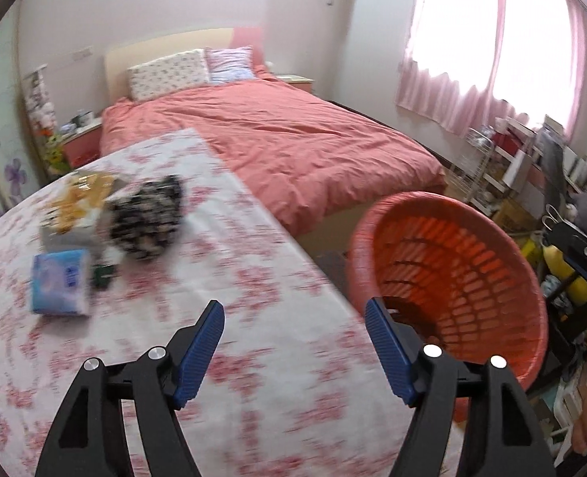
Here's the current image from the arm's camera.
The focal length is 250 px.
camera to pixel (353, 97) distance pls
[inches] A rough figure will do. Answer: 103 inches
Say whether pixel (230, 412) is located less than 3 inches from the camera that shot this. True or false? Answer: false
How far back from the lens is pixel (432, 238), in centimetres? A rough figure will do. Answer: 34 centimetres
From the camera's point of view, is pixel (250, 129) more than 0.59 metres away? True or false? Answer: true
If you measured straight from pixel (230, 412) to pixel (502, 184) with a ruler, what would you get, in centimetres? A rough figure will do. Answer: 205 centimetres
